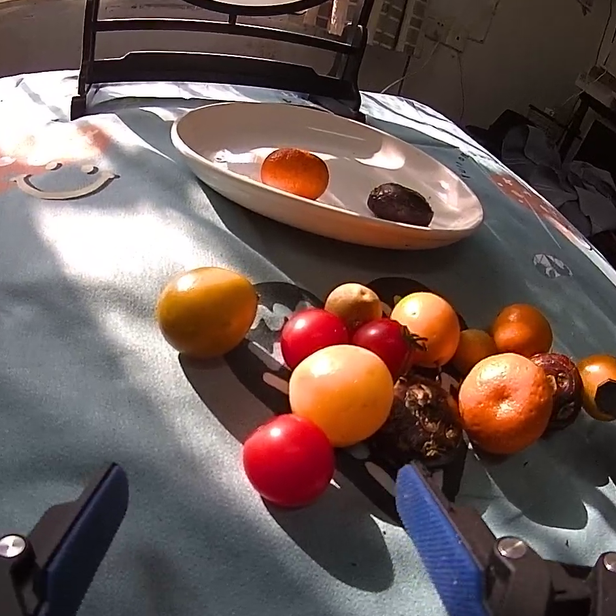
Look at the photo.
Q: To reach the red tomato at (288, 457) starting at the dark brown fruit at (560, 369), which would be the wrong way to move in the image, left or right?
A: Right
Q: If a card slides sideways across the lens and the red tomato at (288, 457) is still visible after the dark brown fruit at (560, 369) is hidden, which side did the card come from, right or left?
A: Right
